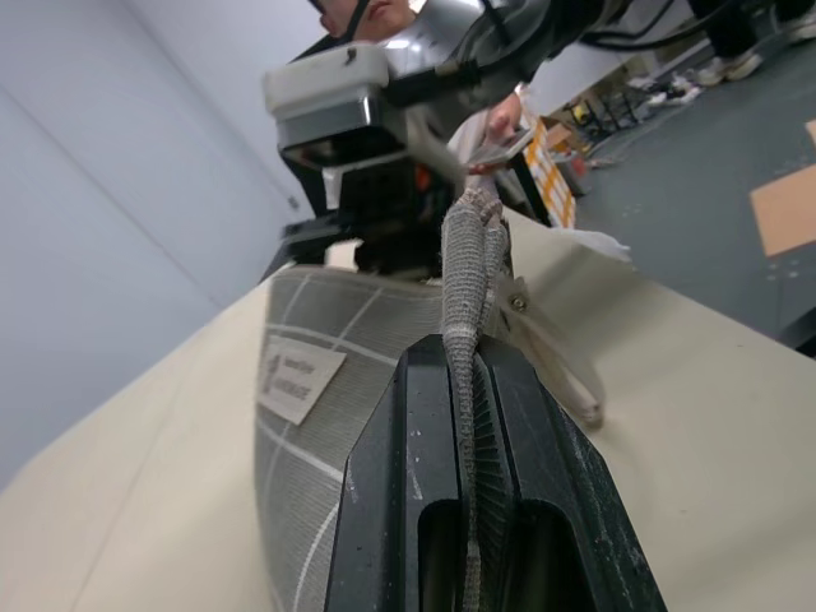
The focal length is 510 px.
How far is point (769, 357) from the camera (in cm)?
16.2
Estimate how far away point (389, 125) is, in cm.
16.5
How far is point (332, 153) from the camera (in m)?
0.17
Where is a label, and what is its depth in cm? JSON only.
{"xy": [298, 370], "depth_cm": 17.6}
